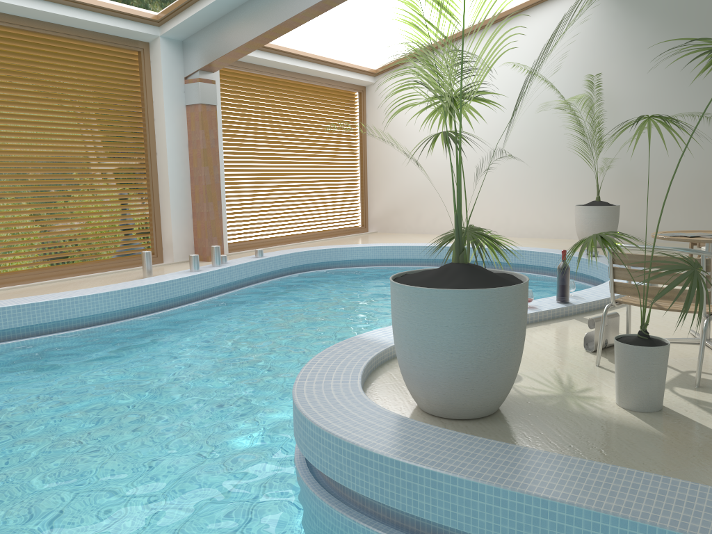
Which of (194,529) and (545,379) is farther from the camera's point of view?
(545,379)

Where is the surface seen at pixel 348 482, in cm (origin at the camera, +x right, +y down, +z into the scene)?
(-3, 88, 251)

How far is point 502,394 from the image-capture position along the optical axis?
2.85m

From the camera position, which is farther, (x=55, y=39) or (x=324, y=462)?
(x=55, y=39)

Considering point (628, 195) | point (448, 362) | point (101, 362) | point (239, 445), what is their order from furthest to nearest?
1. point (628, 195)
2. point (101, 362)
3. point (239, 445)
4. point (448, 362)

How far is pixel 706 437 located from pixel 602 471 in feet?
2.55

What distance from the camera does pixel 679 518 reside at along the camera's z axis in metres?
1.88

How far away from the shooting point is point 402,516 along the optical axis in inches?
97.3

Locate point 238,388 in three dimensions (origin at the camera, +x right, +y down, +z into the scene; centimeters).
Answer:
(-79, 82, 416)

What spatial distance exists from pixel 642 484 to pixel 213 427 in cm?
228

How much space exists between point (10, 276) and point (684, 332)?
680cm

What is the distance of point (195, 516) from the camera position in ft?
8.46

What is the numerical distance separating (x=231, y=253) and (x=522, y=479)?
25.8ft

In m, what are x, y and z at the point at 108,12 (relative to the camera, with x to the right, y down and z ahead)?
(-3.02, -3.09, 7.50)

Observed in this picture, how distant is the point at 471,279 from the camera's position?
2.82 m

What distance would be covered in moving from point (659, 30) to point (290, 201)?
21.9 ft

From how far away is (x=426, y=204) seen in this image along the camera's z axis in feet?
40.3

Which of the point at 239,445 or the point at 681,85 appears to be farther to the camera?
the point at 681,85

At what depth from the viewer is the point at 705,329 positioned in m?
3.26

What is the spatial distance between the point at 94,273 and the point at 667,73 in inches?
352

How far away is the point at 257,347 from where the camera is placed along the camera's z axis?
204 inches

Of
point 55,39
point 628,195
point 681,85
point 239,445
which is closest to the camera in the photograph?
point 239,445

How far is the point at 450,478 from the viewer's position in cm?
220
